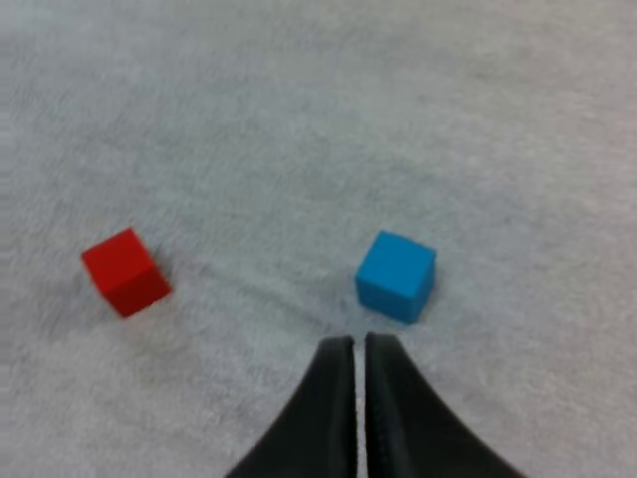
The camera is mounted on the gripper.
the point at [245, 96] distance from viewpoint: 52.3 cm
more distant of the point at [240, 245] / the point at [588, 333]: the point at [240, 245]
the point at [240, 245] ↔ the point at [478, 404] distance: 19.6 cm
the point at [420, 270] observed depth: 36.4 cm
